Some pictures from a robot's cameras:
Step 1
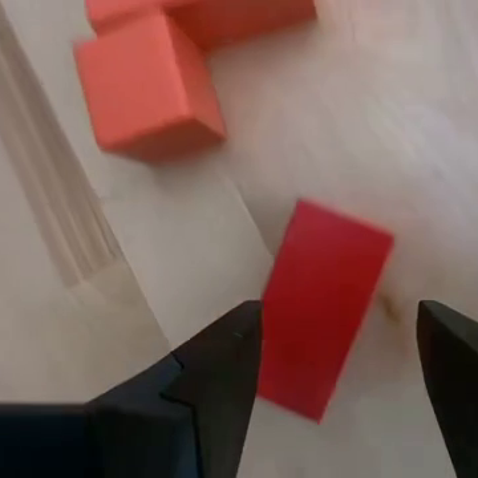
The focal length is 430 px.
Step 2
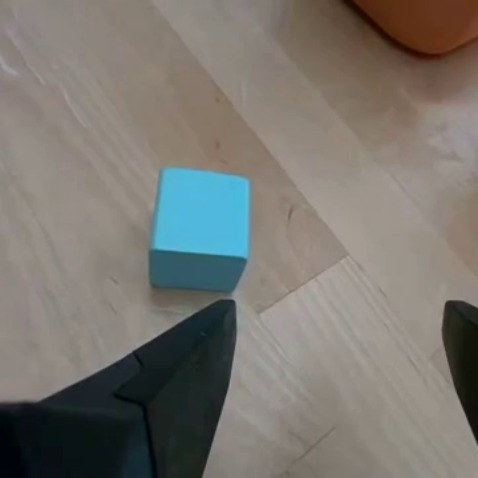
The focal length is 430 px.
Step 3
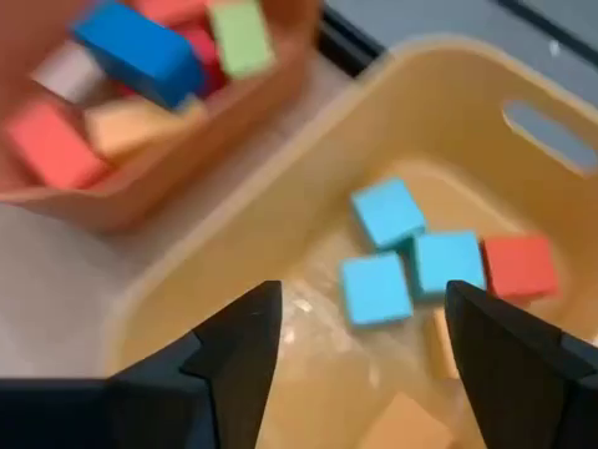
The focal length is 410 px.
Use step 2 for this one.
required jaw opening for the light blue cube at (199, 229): 2.9 cm
